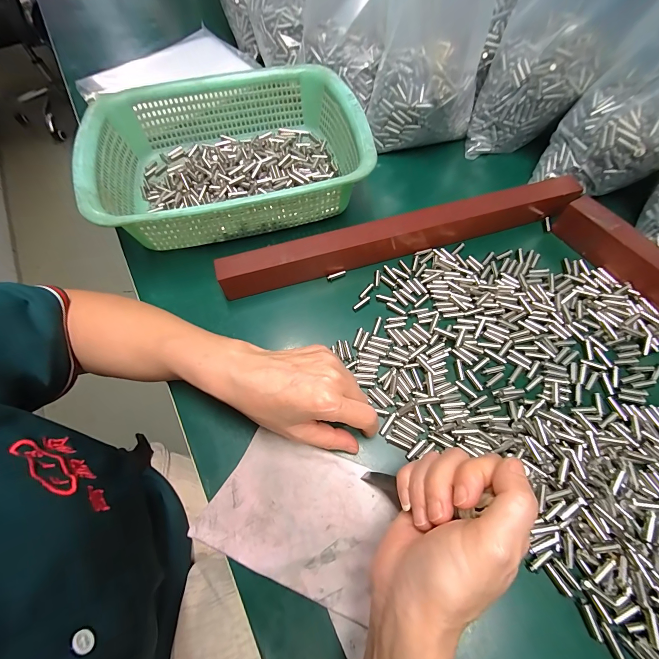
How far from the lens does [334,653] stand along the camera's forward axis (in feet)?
0.664

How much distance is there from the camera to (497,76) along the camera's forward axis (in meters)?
0.380

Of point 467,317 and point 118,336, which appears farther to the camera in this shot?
point 467,317

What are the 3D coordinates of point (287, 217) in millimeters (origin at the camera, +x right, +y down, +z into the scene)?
(-47, -123, 344)

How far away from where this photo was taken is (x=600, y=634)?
19.9 cm

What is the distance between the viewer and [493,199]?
1.106ft

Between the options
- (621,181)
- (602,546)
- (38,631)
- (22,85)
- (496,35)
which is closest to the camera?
(38,631)

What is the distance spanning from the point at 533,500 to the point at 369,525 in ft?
0.405

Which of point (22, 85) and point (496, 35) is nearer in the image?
point (496, 35)

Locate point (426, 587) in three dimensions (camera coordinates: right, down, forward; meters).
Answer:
(0.046, 0.121, 0.147)

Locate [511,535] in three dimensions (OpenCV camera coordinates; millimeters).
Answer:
(84, 95, 144)

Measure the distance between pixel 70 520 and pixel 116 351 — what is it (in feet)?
0.403

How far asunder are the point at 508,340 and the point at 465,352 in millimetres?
45

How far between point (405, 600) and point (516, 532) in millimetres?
63

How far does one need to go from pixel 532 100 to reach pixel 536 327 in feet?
0.896

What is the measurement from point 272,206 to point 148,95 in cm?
22.6

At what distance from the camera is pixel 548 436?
24.7cm

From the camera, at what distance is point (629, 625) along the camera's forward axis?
20.1 cm

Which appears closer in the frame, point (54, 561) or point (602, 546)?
point (54, 561)

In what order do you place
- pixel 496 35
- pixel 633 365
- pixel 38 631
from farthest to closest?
pixel 496 35 > pixel 633 365 > pixel 38 631

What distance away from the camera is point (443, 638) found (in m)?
0.142

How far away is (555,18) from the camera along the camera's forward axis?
0.320 meters

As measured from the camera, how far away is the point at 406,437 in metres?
0.258
